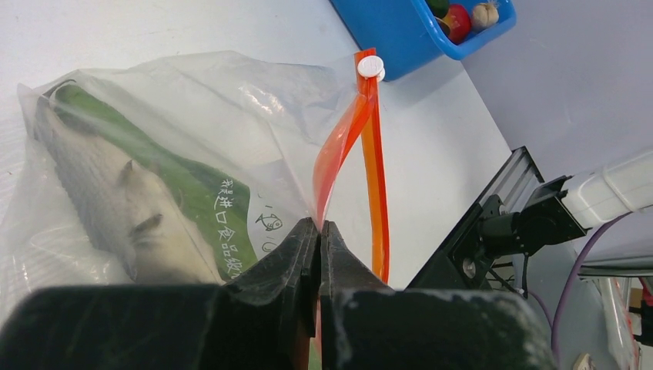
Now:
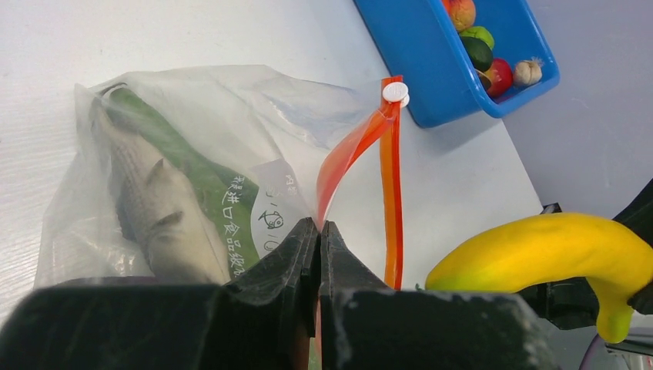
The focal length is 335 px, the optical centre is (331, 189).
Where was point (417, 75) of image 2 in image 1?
[376, 28]
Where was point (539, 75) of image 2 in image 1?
[496, 17]
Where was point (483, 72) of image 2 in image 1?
[442, 19]
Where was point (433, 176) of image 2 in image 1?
[402, 129]
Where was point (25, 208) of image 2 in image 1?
out of view
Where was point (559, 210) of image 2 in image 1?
[526, 153]
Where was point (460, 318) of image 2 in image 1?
on the gripper
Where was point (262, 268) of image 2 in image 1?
on the gripper
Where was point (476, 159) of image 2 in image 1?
[443, 109]
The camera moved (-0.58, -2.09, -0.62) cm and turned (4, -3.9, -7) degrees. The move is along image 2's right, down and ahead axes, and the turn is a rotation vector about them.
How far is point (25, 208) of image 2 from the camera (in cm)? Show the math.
Match in image 1: out of view, so can't triangulate
Depth by eye ≈ 24.1 cm
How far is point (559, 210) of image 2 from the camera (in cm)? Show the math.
Match in image 1: (526, 153)
Lens distortion: small
With the camera's turn undone = (526, 153) rotated by (-4, 3.9, 7) degrees = (559, 202)
Parallax in y = 202 − 210 = -8 px, too small to triangulate
Depth by eye ≈ 72.0 cm
